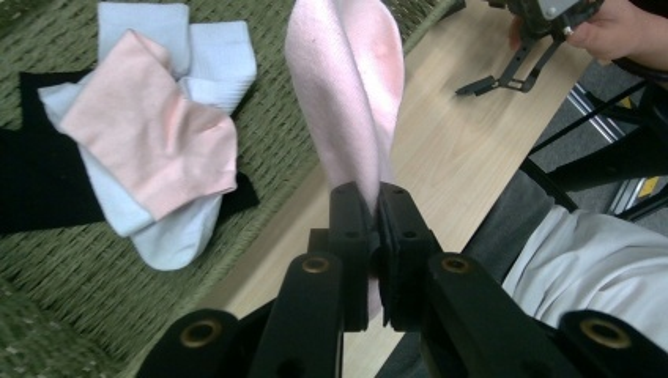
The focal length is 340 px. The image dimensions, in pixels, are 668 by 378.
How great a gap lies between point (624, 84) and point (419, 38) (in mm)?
1647

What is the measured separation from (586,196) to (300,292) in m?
1.618

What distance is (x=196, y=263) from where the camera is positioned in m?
0.284

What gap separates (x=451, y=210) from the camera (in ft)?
1.189

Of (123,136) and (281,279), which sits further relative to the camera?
(281,279)

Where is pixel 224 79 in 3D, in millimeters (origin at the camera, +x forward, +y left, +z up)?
(287, 92, 92)

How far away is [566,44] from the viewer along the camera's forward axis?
0.427 m

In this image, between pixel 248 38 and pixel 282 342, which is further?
pixel 248 38

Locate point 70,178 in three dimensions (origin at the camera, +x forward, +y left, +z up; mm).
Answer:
(250, 195, 8)

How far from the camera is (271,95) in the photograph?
0.315 m

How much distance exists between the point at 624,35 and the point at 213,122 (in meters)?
0.387

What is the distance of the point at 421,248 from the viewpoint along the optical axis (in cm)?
7.9

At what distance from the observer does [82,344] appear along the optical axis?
9.66 inches

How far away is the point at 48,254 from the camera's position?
0.841 feet

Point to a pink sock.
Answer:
(347, 95)

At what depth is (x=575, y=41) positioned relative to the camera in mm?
319

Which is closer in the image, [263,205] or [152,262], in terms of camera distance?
[152,262]

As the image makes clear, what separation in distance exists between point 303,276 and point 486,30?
16.78 inches
